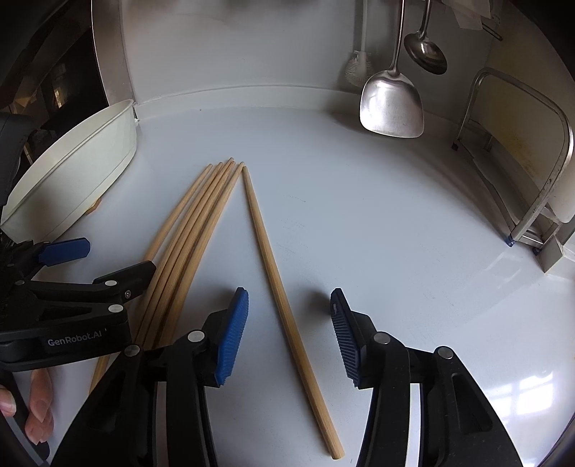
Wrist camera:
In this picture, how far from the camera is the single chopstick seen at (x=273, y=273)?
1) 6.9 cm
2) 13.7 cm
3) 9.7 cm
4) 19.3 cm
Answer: 2
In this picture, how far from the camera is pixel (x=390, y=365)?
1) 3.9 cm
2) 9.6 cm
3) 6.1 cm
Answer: 3
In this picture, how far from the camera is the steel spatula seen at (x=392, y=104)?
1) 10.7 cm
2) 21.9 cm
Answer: 2
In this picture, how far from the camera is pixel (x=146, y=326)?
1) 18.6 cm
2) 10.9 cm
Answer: 2
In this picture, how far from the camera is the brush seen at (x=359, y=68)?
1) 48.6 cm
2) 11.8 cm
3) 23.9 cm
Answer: 3
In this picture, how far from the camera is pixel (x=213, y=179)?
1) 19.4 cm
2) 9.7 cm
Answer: 1
